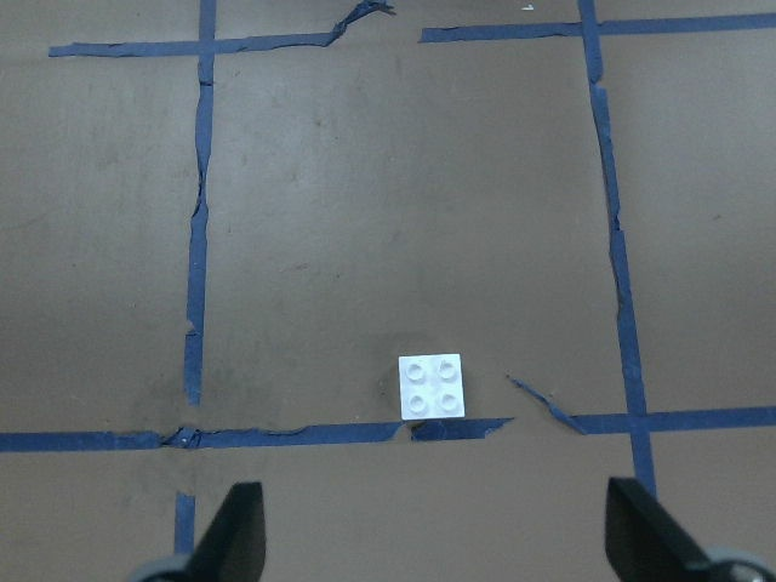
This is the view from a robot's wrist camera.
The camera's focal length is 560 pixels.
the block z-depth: 28.2 centimeters
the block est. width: 3.1 centimeters
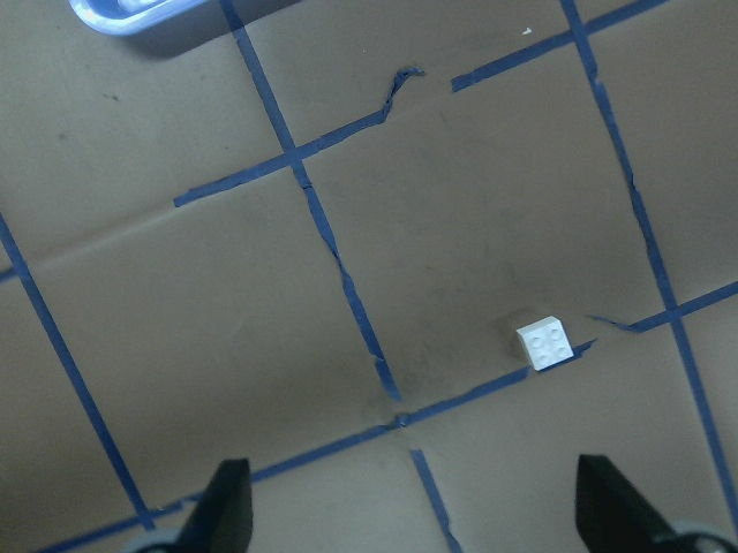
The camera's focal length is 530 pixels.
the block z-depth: 41.6 centimeters
